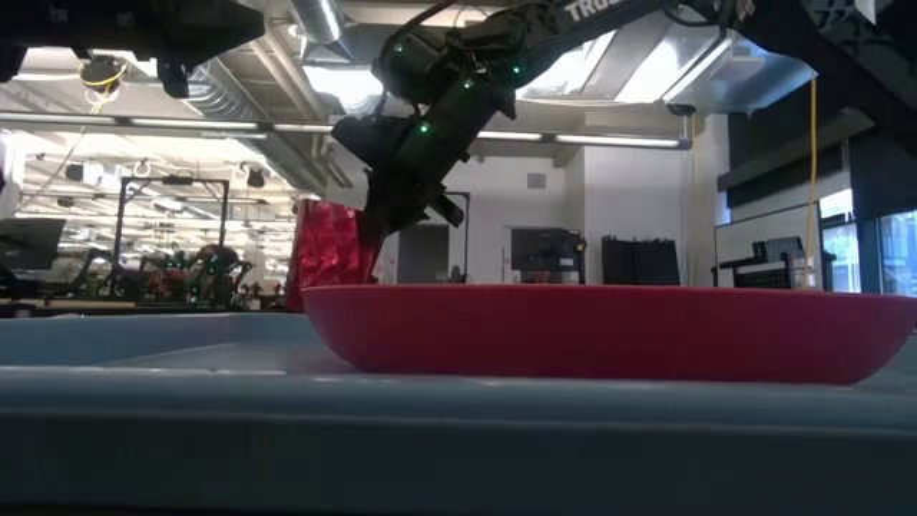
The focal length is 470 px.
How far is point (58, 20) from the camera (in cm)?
34.8
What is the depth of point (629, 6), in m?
0.45
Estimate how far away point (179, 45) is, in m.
0.41
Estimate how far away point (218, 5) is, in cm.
39.6
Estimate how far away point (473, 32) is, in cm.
44.9
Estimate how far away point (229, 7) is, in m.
0.40
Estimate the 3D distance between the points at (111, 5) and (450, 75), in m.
0.29
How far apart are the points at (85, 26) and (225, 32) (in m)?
0.10
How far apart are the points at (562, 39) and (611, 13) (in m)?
0.05
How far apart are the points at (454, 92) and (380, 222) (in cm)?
15.0
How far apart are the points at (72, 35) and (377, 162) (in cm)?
24.9
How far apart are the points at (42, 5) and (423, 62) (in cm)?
30.1
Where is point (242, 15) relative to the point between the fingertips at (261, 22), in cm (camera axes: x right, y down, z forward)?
-0.9, 0.3, -1.8
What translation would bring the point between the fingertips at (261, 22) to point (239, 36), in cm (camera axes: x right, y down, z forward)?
-1.8, 1.5, -0.3
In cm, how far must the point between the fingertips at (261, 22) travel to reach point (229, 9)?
2.9
